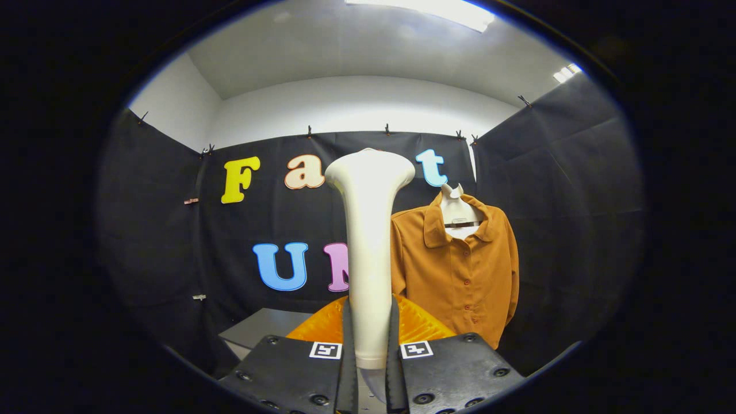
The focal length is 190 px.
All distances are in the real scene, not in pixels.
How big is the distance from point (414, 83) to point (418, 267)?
176.1 centimetres

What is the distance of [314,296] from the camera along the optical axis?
90.0cm

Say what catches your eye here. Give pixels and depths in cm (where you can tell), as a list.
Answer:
- steamer [368,253]: 12.4 cm
- brown button-up shirt [460,275]: 45.0 cm
- white hanger [456,210]

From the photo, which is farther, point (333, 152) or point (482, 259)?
point (333, 152)

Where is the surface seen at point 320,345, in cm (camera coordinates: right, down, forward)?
(-2.3, 6.7, 6.2)

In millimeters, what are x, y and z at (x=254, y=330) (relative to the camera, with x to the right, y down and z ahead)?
(-360, 409, 380)

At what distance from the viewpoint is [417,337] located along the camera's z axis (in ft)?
0.246

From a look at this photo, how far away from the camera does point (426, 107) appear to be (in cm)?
124.0

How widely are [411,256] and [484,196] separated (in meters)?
0.953

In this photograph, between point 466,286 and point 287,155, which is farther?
point 287,155

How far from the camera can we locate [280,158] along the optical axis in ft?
3.206

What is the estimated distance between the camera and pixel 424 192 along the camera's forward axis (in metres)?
1.064

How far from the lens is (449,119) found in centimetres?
124.5

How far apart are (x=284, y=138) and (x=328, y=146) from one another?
297 mm

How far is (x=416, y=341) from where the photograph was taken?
2.77 inches

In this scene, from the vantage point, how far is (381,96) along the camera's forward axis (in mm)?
1202

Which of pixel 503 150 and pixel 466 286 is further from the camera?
pixel 503 150

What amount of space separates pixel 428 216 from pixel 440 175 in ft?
2.392
